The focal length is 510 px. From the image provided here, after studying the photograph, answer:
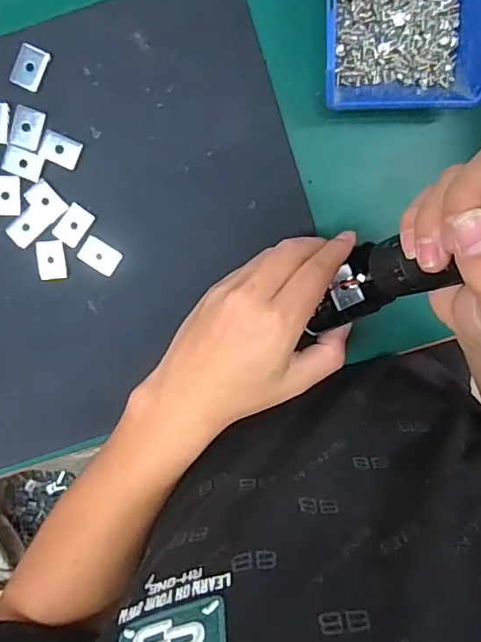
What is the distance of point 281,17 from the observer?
35.8 cm

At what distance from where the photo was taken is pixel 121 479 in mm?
317

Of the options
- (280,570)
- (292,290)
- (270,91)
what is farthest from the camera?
(270,91)

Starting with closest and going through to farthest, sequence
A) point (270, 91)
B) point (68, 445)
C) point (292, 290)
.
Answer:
point (292, 290) < point (270, 91) < point (68, 445)

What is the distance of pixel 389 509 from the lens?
0.800 feet

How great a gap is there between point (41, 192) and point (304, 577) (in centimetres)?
31.0

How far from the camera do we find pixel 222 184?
379mm

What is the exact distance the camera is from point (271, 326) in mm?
280

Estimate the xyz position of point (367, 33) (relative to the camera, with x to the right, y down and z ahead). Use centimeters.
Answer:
(9.1, -20.7, 35.4)

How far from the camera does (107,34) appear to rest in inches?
14.15

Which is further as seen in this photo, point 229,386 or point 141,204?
point 141,204

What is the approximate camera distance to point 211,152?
37.5cm

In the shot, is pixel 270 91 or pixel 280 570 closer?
pixel 280 570

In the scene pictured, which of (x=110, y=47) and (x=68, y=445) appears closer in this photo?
(x=110, y=47)

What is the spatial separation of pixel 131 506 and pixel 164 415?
0.063 metres

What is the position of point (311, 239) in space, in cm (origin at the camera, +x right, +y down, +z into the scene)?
(4.5, -5.1, 31.5)

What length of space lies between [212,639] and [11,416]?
0.279 meters

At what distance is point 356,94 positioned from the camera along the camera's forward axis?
0.362 meters

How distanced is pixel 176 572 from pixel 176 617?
0.88 inches

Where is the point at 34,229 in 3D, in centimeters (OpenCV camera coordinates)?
(-15.2, -6.9, 38.0)

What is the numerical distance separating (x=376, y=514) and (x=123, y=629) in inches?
4.72

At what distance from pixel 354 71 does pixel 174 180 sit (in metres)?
0.152

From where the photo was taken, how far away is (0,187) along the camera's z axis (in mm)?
375
